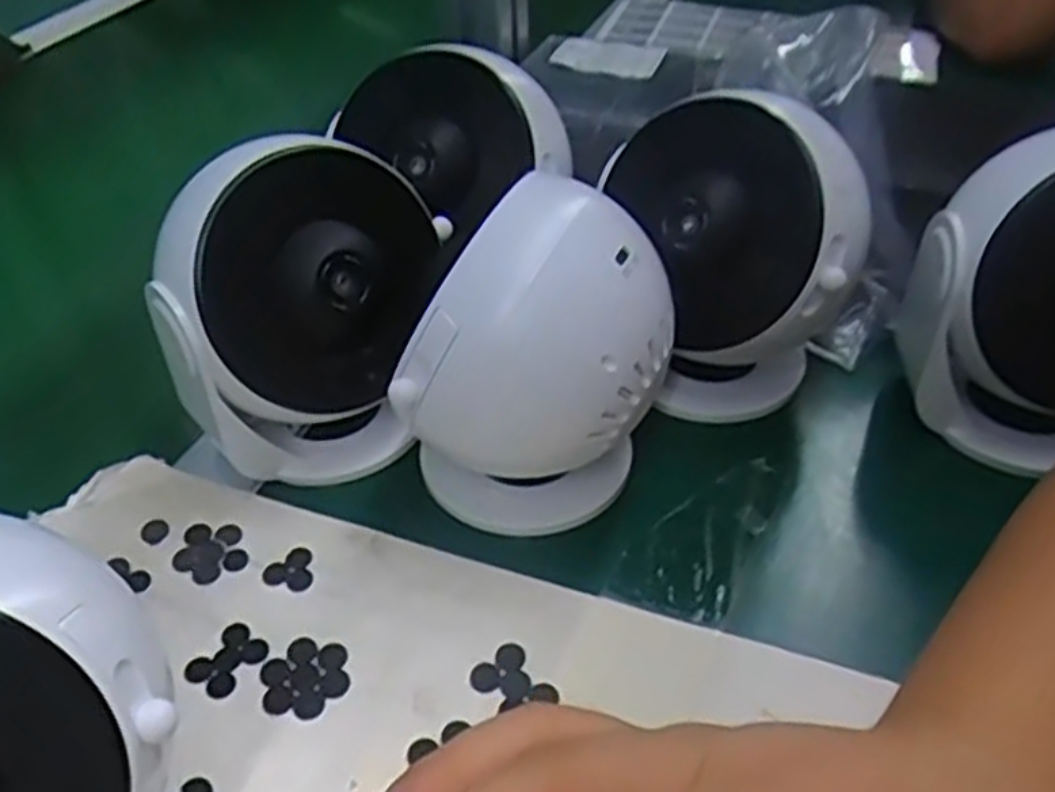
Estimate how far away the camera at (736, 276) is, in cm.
38.5
